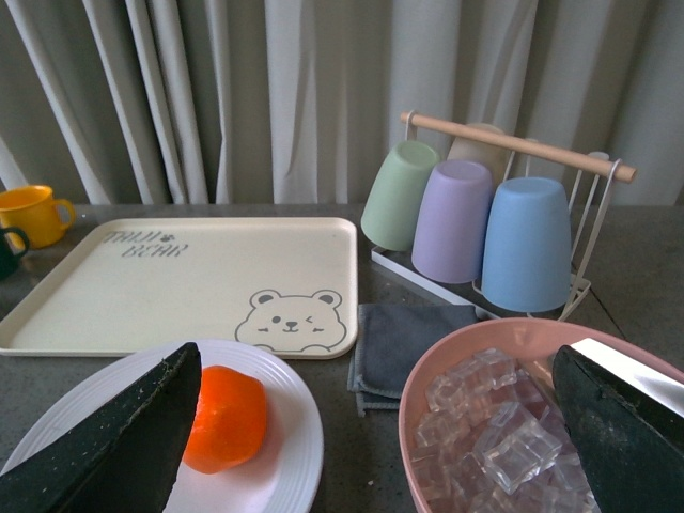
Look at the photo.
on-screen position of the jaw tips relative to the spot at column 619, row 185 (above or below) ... below
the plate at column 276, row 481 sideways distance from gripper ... 5 cm left
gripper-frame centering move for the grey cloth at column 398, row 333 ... 5 cm right, 21 cm down
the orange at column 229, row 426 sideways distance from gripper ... 8 cm left
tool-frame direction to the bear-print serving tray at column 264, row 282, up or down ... down
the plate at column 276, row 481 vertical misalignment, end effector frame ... 21 cm down
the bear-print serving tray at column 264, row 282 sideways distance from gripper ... 10 cm left
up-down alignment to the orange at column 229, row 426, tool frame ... 17 cm down
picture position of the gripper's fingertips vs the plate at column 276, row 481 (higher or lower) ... higher
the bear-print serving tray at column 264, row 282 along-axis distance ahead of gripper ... 36 cm
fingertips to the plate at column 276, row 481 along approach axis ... 10 cm
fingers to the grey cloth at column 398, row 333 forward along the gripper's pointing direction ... 26 cm
